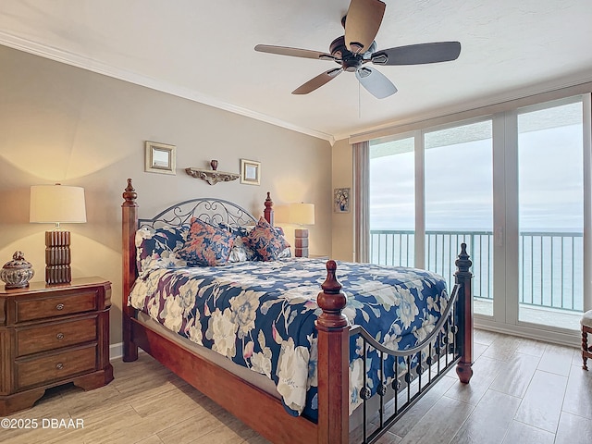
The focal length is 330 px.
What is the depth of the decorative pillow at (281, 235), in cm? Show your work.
Edges: (281, 226), (285, 258)
Actual span ≈ 35.7 cm
Span in pixels = √((285 - 281)² + (258 - 226)²) = 32 px
Depth = focal length · actual span / span in pixels = 330 · 35.7 / 32 = 368.2 cm
